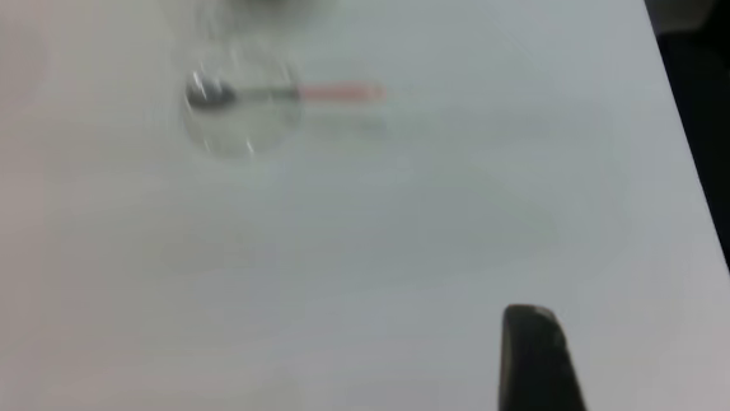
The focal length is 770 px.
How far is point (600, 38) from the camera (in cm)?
58.3
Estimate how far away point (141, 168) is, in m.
0.523
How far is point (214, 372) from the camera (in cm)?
46.4
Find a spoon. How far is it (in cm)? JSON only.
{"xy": [206, 93], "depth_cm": 55.3}
